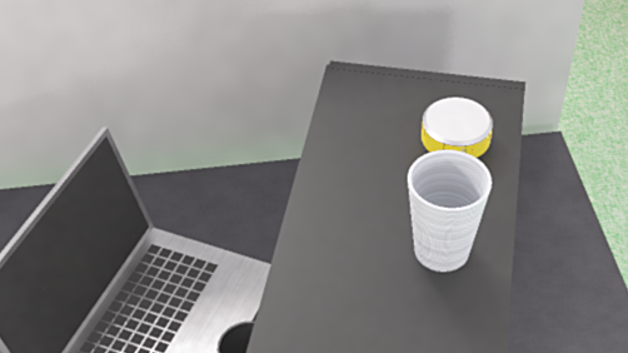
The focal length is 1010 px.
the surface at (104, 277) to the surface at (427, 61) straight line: 0.6 m.
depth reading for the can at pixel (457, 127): 1.2 m.
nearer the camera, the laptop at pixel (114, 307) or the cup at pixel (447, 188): The cup.
